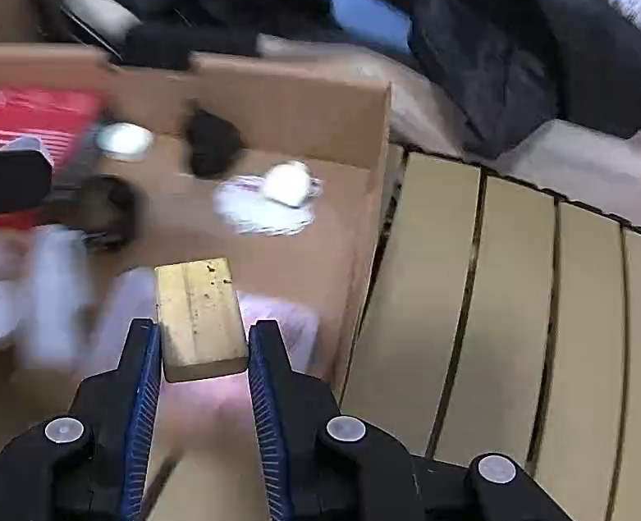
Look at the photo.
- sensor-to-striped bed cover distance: not in the image
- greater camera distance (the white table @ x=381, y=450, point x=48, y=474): no white table in view
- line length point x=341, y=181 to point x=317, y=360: 12.0 cm
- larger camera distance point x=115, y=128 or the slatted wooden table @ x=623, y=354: point x=115, y=128
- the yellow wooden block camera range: 12.1 cm
